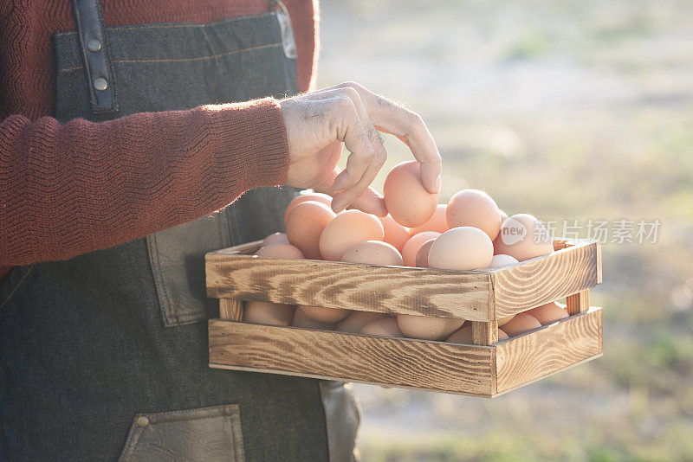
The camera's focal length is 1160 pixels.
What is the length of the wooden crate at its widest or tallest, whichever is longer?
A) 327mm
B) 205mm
A) 327mm

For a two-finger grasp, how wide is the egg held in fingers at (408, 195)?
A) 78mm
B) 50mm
B) 50mm

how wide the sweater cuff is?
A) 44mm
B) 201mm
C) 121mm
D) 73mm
D) 73mm

